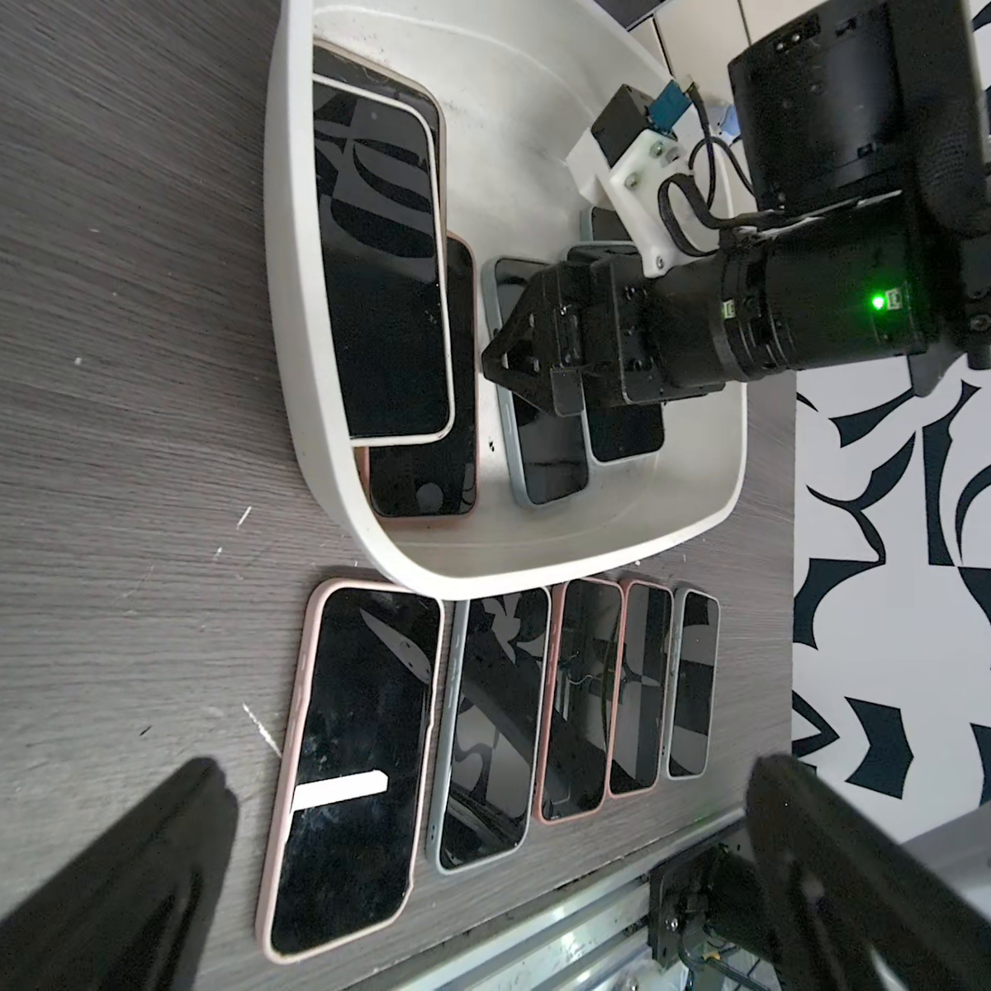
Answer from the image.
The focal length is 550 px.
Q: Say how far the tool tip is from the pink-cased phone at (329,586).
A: 17.6 centimeters.
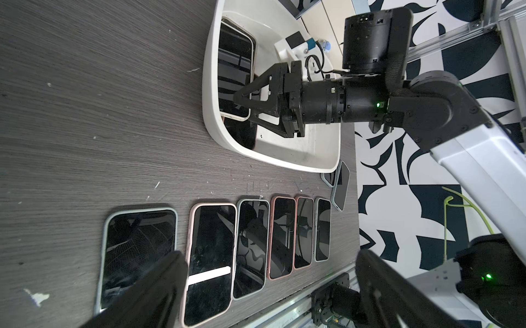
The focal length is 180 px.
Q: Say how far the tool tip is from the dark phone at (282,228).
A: 30.9 centimeters.
